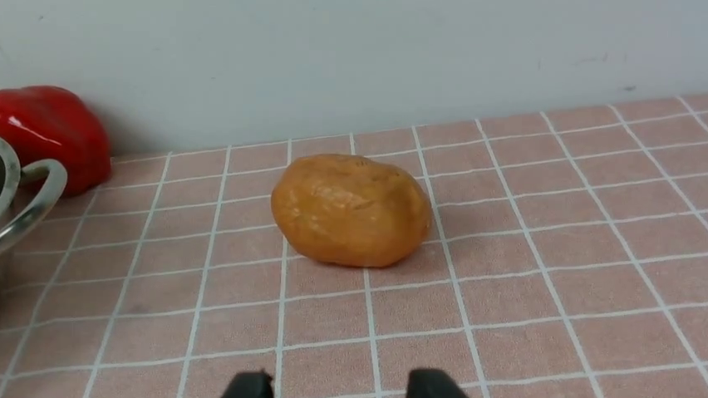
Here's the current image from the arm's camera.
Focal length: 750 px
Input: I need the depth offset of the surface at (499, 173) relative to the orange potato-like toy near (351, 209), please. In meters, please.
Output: 0.104
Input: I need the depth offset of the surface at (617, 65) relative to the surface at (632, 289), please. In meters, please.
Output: 0.182
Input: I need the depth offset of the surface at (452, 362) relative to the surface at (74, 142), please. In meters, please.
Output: -0.178
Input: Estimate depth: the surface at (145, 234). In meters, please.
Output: 0.499
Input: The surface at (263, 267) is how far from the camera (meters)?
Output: 0.452
